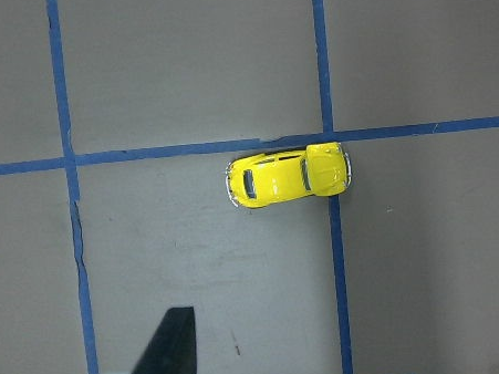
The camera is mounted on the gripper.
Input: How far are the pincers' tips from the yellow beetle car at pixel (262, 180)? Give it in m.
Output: 0.283
